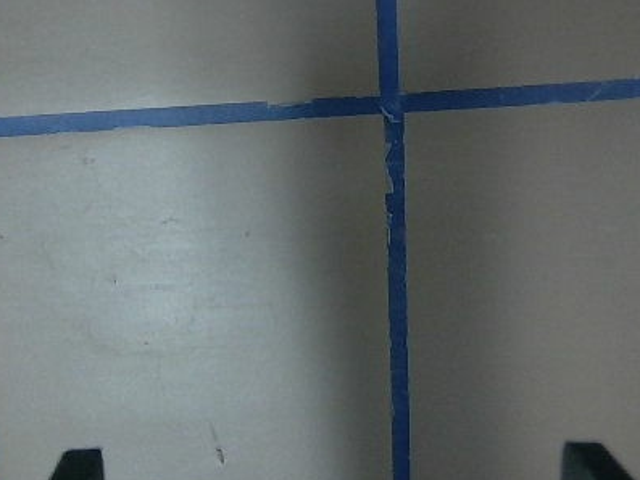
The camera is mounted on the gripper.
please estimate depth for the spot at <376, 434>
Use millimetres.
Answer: 433 mm
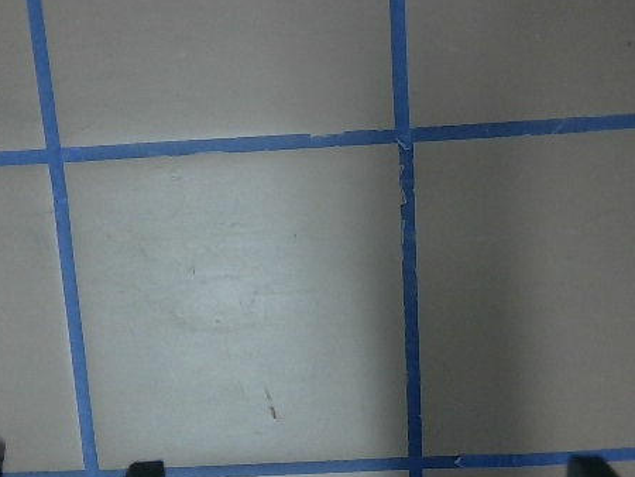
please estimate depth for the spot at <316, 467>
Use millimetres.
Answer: 484 mm
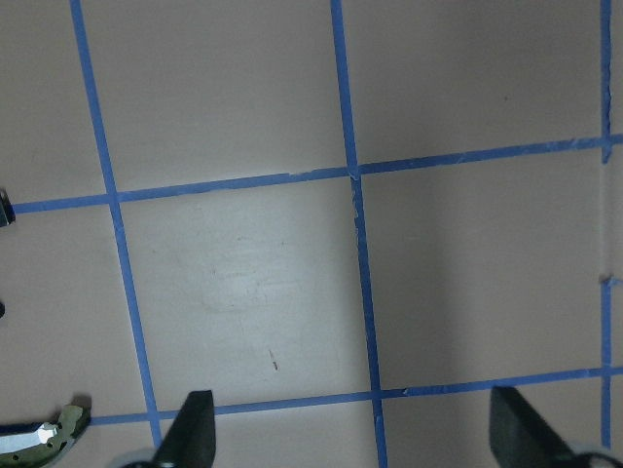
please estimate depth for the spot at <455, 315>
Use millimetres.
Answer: 462 mm
